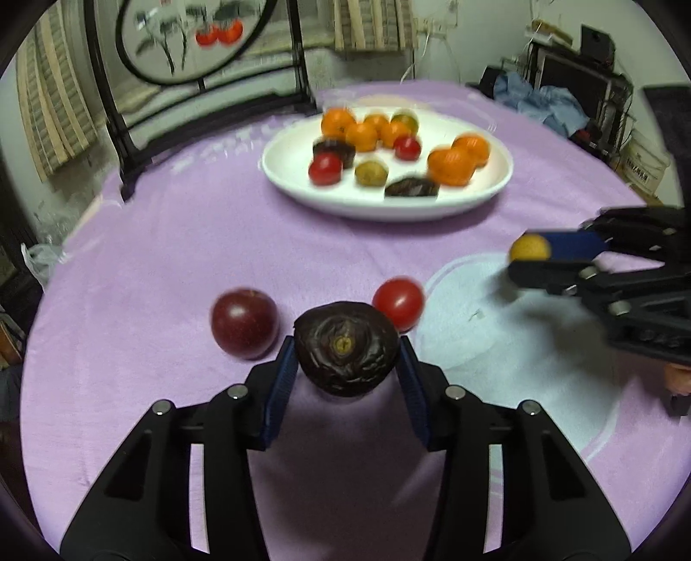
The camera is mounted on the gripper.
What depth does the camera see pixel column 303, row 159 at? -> ~27.0 centimetres
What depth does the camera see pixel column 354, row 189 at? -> ~22.5 centimetres
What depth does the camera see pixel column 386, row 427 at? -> ~11.1 centimetres
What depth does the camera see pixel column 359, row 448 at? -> ~10.5 centimetres
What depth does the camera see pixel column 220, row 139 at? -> ~36.1 centimetres
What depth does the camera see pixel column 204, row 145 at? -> ~35.8 centimetres
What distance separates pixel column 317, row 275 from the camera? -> ~17.3 centimetres
